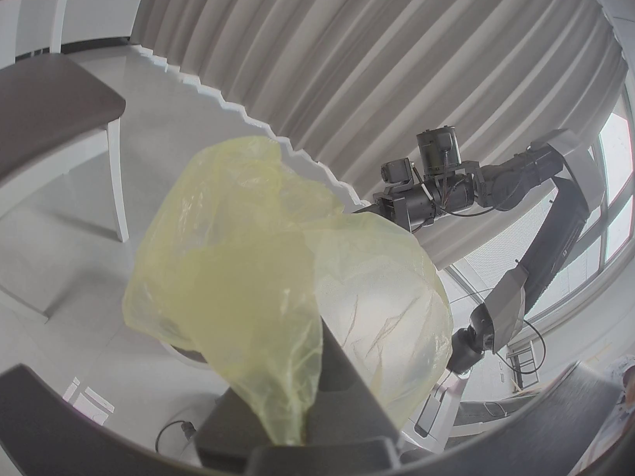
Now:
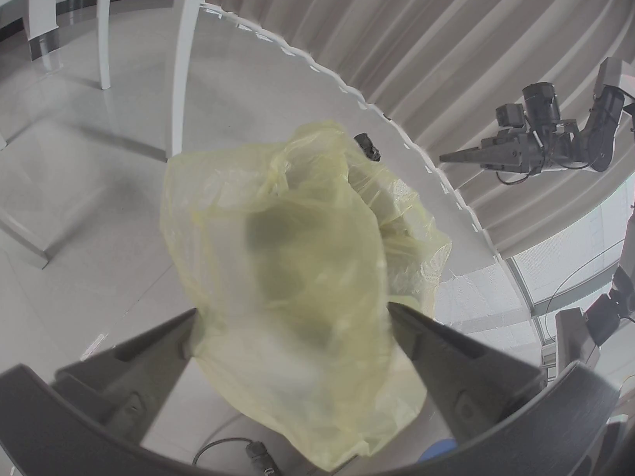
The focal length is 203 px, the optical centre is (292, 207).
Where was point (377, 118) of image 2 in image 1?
[305, 162]
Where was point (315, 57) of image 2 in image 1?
[248, 110]
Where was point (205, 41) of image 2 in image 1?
[148, 108]
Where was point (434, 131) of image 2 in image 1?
[356, 169]
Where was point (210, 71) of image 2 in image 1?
[150, 145]
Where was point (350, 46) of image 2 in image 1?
[278, 99]
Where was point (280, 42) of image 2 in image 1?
[218, 96]
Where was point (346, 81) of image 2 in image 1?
[276, 131]
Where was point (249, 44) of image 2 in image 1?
[188, 104]
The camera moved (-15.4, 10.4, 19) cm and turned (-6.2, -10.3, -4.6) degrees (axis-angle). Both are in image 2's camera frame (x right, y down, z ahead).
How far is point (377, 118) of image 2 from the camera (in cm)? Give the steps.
Match in image 1: (305, 162)
Lens distortion: too large to triangulate
Depth ≈ 110.1 cm
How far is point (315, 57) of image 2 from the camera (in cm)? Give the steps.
Match in image 1: (248, 110)
Lens distortion: too large to triangulate
Depth ≈ 108.0 cm
